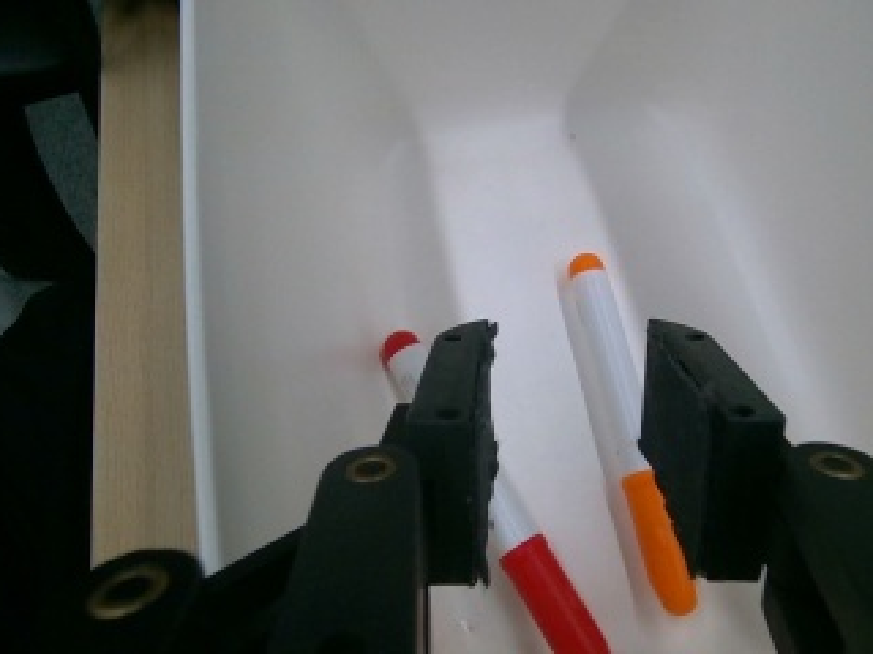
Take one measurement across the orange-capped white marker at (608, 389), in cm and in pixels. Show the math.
Physical span ≈ 13.9 cm
Opposite edges: (571, 259), (672, 613)
Span in pixels = sqrt((672 - 571)^2 + (613 - 259)^2) = 368 px
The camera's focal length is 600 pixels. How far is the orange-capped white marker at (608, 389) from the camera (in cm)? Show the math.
Distance from the camera = focal length * physical span / span in pixels = 600 * 13.9 / 368 = 22.7 cm
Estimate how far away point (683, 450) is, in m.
0.084
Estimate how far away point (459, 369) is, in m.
0.088
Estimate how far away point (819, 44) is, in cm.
19.9
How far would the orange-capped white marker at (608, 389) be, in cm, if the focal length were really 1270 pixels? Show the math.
Distance from the camera = focal length * physical span / span in pixels = 1270 * 13.9 / 368 = 48.0 cm
